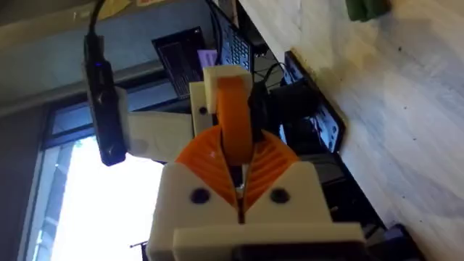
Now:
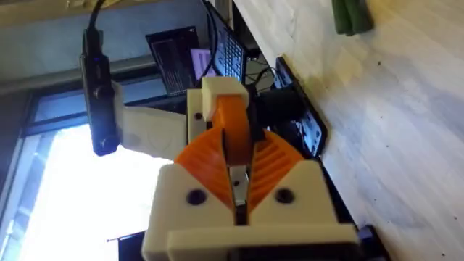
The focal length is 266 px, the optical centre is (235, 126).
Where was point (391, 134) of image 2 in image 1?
[418, 126]
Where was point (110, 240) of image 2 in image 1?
[133, 245]
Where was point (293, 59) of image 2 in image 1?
[302, 52]
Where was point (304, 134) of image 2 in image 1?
[320, 130]
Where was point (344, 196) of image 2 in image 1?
[368, 193]
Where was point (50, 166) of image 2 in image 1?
[71, 177]
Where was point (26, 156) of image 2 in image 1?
[47, 168]
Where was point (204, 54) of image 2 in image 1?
[211, 54]
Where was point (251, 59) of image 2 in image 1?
[259, 55]
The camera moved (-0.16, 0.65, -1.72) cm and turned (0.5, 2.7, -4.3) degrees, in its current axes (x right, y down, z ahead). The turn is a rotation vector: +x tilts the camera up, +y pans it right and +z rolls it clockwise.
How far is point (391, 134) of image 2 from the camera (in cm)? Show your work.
Same point in image 1: (418, 126)
Lens distortion: small
With the camera's turn undone = (418, 126) rotated by (-0.5, -2.7, 4.3) degrees = (400, 141)
Shift in x = 400 - 391 = 9 px, too small to triangulate
Depth ≈ 28.0 cm
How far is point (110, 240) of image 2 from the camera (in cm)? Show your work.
Same point in image 1: (133, 245)
Lens distortion: small
With the camera's turn undone = (133, 245) rotated by (-0.5, -2.7, 4.3) degrees = (109, 242)
Shift in y = 242 - 240 = 2 px, too small to triangulate
Depth ≈ 245.1 cm
